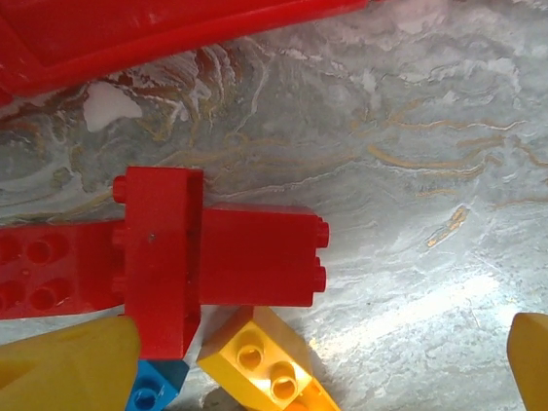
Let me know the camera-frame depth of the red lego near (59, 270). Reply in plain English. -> The red lego near (59, 270) lies at roughly 132 mm from the camera.
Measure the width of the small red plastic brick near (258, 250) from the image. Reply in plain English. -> The span of the small red plastic brick near (258, 250) from edge to edge is 39 mm.
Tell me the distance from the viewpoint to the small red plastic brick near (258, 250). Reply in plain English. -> The camera is separated from the small red plastic brick near (258, 250) by 127 mm.
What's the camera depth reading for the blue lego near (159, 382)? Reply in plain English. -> The distance from the camera to the blue lego near (159, 382) is 137 mm.
